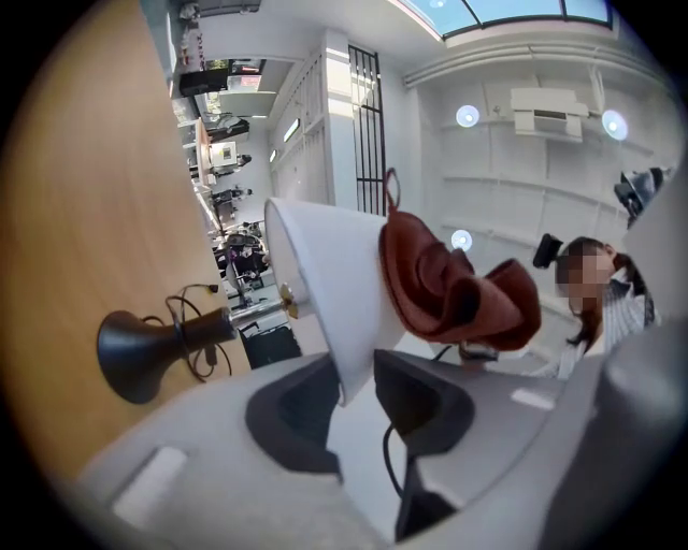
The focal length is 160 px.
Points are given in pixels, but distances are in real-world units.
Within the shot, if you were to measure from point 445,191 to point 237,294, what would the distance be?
551.7 centimetres

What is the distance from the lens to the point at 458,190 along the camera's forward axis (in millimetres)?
3617

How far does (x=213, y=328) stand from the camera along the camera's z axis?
143 mm

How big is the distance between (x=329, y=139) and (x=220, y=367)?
3.08 metres

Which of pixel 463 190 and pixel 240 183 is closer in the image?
pixel 463 190

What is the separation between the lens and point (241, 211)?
4774 millimetres

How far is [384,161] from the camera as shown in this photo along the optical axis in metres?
2.90

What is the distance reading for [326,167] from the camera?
2.54m

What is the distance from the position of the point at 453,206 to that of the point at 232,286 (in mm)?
5361

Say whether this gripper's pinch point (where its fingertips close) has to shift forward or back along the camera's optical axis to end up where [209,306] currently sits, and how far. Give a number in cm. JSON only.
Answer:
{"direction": "forward", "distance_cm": 25.1}

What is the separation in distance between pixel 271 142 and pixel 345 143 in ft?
13.08

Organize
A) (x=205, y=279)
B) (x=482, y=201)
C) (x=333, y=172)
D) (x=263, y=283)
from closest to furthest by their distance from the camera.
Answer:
(x=205, y=279)
(x=333, y=172)
(x=482, y=201)
(x=263, y=283)

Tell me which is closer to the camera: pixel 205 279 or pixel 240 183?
pixel 205 279

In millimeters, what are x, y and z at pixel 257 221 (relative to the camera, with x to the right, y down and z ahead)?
(-3316, -1860, 5237)

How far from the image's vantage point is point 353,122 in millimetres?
2212

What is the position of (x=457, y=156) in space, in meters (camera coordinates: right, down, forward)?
(2.850, -3.105, 3.257)

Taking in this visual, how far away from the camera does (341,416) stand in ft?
5.70

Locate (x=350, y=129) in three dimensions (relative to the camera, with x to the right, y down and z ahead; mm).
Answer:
(24, -2483, 2247)

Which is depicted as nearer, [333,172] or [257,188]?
[333,172]

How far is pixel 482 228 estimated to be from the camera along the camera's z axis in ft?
11.21

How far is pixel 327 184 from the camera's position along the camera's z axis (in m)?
2.72

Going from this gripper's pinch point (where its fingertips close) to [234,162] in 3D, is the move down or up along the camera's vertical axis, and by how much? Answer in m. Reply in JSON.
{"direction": "up", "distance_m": 1.810}

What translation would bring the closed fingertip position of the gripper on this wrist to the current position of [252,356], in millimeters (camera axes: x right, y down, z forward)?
(-1153, 923, 1506)

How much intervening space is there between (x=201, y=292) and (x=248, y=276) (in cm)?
249.1

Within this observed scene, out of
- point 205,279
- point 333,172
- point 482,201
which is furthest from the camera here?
point 482,201

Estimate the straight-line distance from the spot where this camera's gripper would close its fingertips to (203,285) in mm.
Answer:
492

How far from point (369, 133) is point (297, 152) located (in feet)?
6.13
